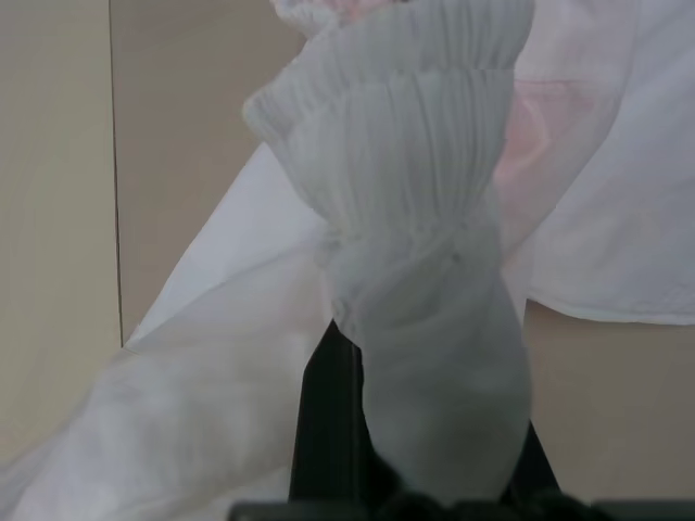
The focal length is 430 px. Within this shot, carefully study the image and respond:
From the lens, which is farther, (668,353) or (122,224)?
(122,224)

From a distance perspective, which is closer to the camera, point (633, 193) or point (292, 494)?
point (292, 494)

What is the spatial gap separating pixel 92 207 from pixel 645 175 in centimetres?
27.0

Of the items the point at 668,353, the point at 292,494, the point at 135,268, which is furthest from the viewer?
the point at 135,268

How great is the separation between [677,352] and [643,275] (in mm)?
28

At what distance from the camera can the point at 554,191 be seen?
140 millimetres

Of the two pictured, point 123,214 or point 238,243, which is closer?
point 238,243

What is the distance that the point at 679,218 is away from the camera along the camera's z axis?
15.4 cm

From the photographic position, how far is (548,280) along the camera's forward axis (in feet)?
0.51

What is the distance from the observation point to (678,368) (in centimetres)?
14.3

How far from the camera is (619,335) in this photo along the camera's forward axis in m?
0.15

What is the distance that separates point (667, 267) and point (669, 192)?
0.03 metres

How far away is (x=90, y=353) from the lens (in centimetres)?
21.8

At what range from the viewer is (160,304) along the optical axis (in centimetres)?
16.5

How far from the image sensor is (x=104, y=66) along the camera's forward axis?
262 millimetres

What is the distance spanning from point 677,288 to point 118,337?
242 millimetres

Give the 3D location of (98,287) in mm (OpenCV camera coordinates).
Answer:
(-131, 14, 226)

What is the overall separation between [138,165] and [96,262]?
0.06m

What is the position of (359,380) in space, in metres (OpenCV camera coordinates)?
(0.002, 0.018, 0.062)

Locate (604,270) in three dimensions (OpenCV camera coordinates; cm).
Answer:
(9.7, 0.4, 15.5)

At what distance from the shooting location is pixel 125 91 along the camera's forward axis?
241 millimetres

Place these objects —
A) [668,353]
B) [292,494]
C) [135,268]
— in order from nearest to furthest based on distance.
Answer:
[292,494] < [668,353] < [135,268]
